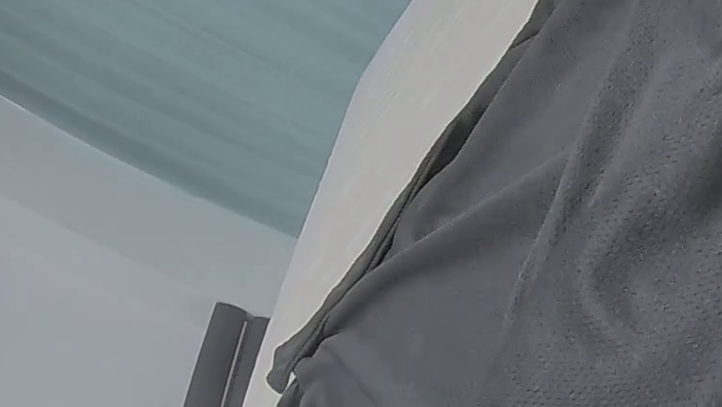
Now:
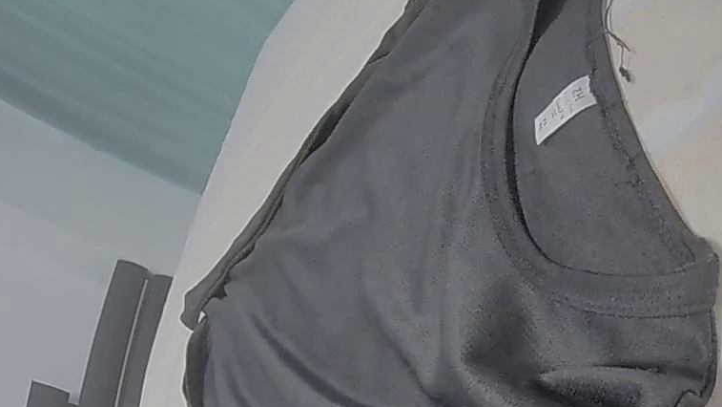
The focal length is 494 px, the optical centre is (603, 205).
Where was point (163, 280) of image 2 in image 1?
[261, 321]
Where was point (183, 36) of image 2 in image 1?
[275, 78]
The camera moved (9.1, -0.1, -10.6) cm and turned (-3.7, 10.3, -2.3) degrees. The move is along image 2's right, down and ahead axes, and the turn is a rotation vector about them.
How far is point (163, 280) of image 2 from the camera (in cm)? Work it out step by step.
Same point in image 1: (261, 321)
Lens distortion: too large to triangulate
Estimated depth ≈ 179.9 cm
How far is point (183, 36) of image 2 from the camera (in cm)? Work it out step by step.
Same point in image 1: (275, 78)
Lens distortion: too large to triangulate
Estimated depth ≈ 147.2 cm
